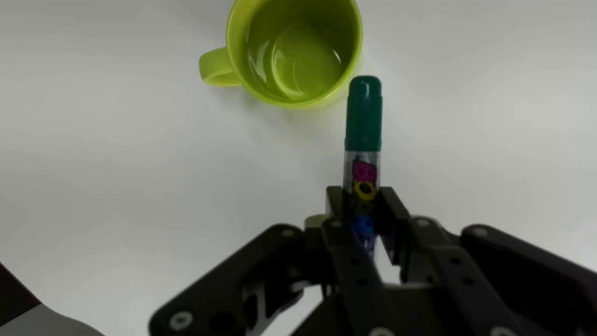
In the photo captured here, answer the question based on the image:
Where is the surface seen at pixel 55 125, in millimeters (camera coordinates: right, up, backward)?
(-263, 47, -367)

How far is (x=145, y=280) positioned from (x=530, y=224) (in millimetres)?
379

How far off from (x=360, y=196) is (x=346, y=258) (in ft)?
0.200

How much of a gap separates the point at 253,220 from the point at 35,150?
10.19 inches

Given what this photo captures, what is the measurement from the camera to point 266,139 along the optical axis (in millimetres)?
321

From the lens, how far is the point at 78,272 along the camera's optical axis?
1.278ft

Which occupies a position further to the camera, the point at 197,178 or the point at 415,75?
the point at 197,178

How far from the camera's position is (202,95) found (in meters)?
0.328

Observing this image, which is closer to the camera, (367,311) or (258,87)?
(367,311)

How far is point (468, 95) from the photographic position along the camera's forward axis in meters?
0.282

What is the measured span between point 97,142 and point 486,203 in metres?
0.383

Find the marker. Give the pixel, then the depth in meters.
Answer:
(364,116), 0.158 meters

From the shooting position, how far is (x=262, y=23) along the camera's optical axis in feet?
0.816

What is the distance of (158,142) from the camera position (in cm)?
34.5

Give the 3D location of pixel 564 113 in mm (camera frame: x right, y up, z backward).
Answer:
(208, 44, -270)

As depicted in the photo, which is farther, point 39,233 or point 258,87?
point 39,233

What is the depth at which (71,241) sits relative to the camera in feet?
1.263

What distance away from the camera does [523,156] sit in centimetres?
28.0

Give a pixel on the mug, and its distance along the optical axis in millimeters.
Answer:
[298,56], 291 millimeters
